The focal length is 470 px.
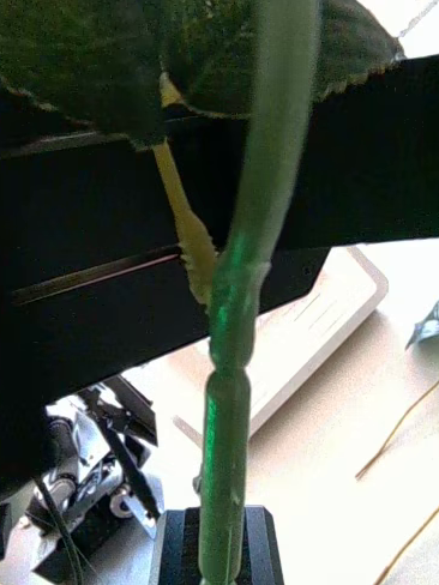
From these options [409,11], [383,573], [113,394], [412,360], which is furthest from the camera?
[409,11]

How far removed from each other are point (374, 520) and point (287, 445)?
0.185m

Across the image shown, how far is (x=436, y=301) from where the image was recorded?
24.65 inches

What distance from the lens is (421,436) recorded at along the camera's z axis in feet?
1.620

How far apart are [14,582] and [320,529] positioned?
2.743 meters

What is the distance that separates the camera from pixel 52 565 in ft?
7.934

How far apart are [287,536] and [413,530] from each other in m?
0.153

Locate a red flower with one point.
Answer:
[239,297]

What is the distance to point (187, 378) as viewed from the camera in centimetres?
89.5

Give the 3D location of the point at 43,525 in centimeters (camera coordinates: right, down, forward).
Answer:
(-94.3, 125.3, 249.8)

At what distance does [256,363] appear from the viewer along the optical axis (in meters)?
0.847

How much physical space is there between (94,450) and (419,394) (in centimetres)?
265.6

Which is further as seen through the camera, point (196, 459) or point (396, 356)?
point (196, 459)

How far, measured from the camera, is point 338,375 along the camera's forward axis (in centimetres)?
66.4

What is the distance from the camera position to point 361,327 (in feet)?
2.309

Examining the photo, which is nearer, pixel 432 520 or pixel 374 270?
pixel 432 520

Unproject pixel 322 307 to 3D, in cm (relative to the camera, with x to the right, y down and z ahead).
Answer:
(17.4, 2.5, 81.1)

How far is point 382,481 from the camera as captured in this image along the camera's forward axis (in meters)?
0.490
